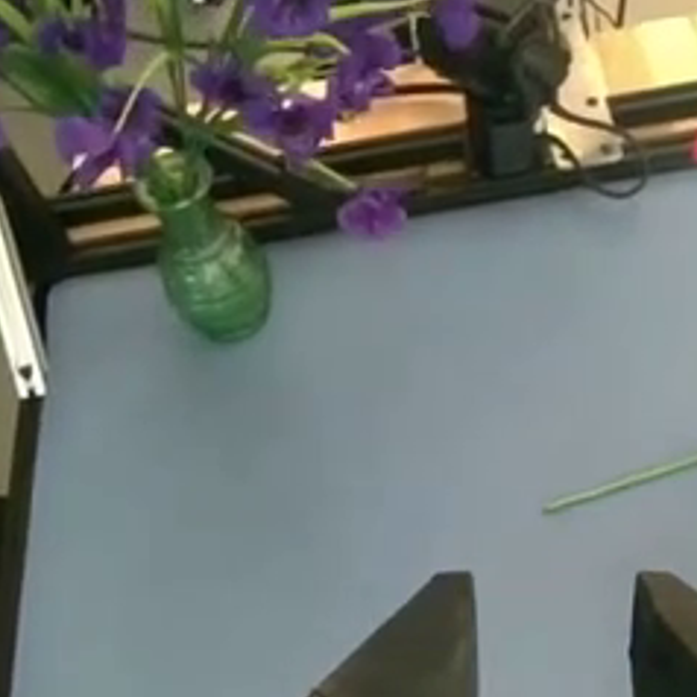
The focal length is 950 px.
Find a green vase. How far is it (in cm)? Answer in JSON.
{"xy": [212, 259], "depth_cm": 61.9}
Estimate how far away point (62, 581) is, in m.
0.600
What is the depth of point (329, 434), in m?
0.635
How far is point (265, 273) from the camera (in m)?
0.664
